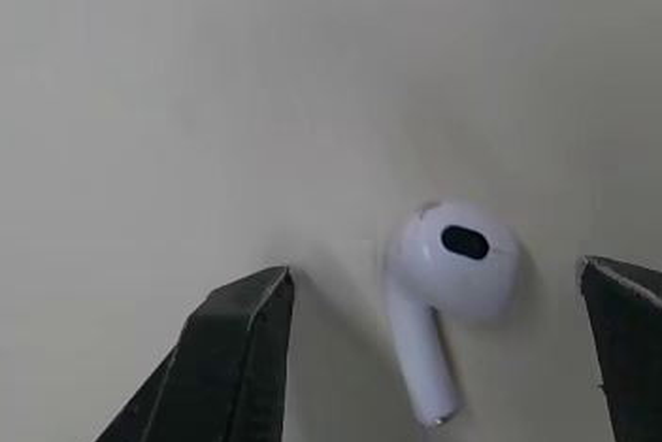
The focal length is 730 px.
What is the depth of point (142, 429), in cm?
6.8
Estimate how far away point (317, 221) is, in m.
0.102
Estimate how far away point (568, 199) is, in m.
0.100
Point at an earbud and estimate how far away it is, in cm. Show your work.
Location: (449, 257)
Edges: (402, 370), (479, 208)
Size in the image = √((479 - 402)² + (370 - 208)²) = 179 px
True size ≈ 2.5 cm
Depth = focal length × true size / size in the image = 730 × 2.5 / 179 = 10.2 cm
